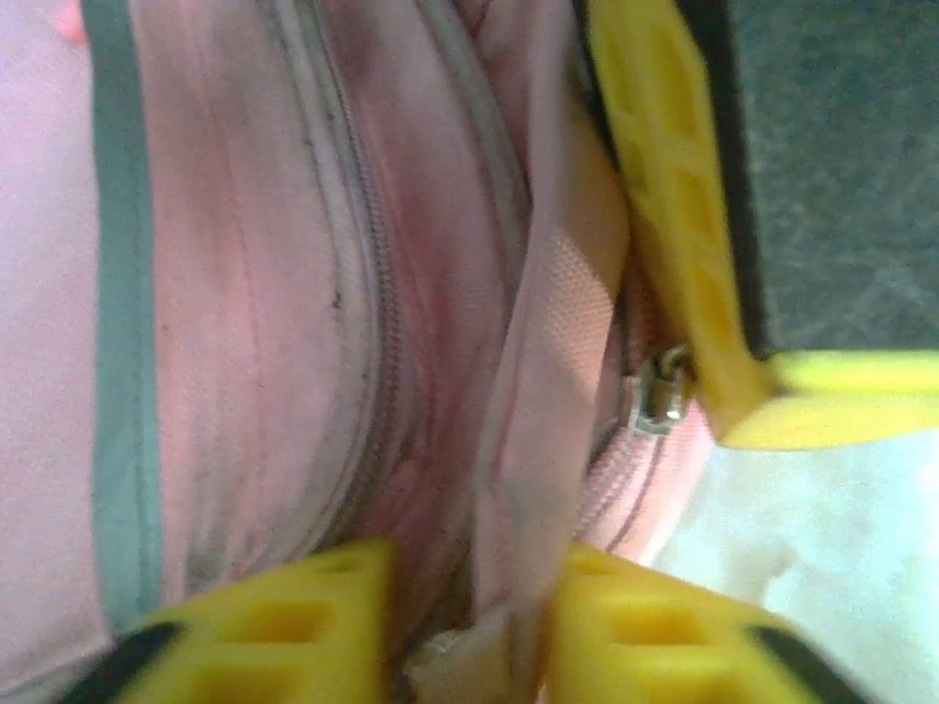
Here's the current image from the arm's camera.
Sorting detections by x ascending, would the bag located at 311,314 come before or after an object sitting exactly at the image centre?
before
Would nudging the camera leftward bring the bag located at 311,314 closer to the middle of the view?
yes
